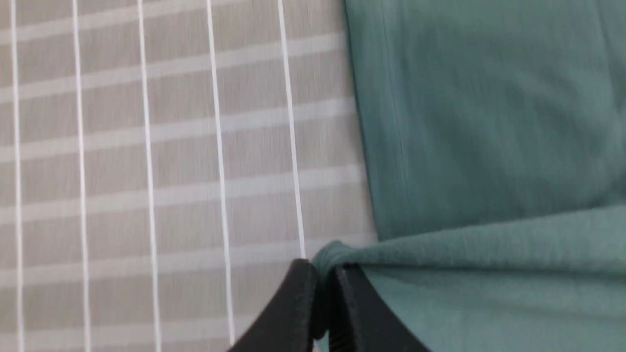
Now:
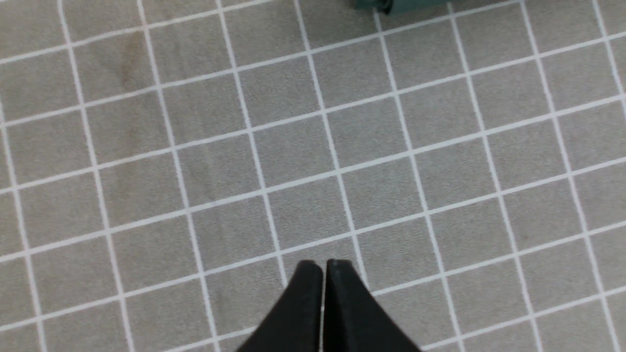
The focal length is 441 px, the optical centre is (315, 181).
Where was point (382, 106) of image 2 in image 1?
out of view
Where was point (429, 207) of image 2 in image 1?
out of view
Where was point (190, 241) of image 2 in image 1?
out of view
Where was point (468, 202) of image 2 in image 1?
out of view
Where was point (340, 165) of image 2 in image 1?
out of view
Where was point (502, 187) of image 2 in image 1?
out of view
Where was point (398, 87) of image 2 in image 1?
out of view
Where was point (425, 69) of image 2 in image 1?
out of view
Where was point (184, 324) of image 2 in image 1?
out of view
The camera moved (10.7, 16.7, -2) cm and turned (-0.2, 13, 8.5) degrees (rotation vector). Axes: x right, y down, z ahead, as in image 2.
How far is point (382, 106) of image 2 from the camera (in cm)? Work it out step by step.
Same point in image 1: out of view, so can't triangulate
Estimated depth ≈ 28.2 cm
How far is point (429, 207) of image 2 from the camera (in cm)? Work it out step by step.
Same point in image 1: out of view, so can't triangulate
Estimated depth ≈ 27.9 cm
